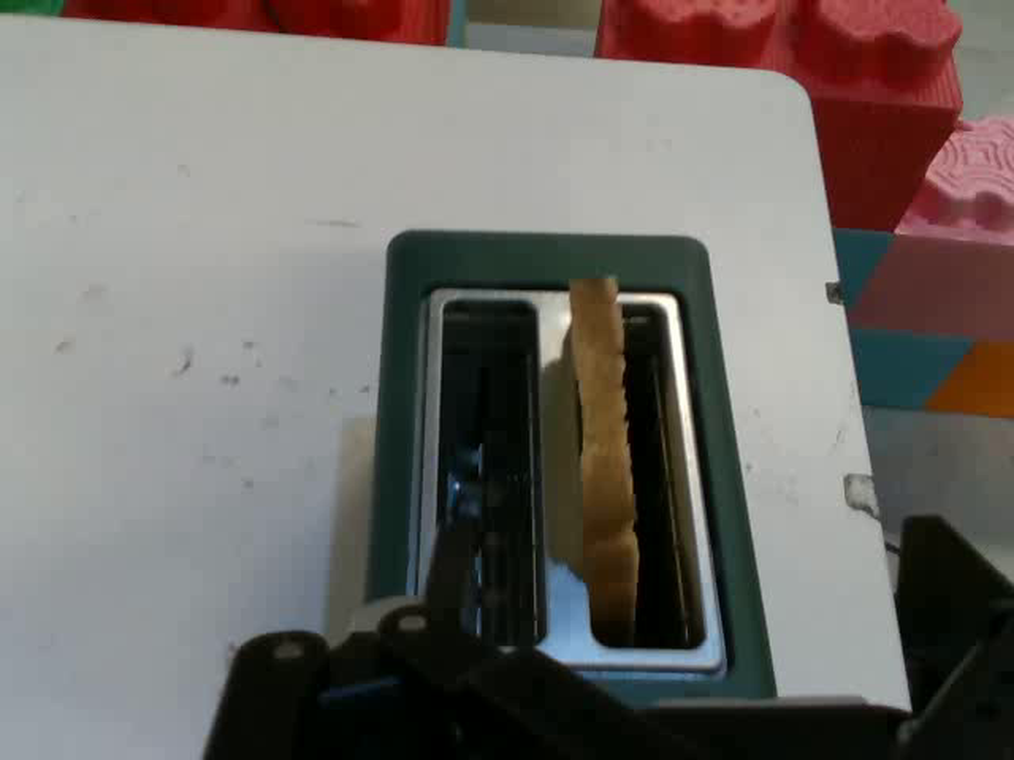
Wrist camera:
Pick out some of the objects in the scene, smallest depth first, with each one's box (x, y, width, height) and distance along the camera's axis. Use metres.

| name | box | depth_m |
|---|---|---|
| bread slice | [570, 277, 69, 369] | 0.285 |
| pink toy block | [797, 0, 165, 89] | 0.768 |
| red toy block | [596, 0, 366, 231] | 0.794 |
| pink toy block | [897, 117, 117, 128] | 0.901 |

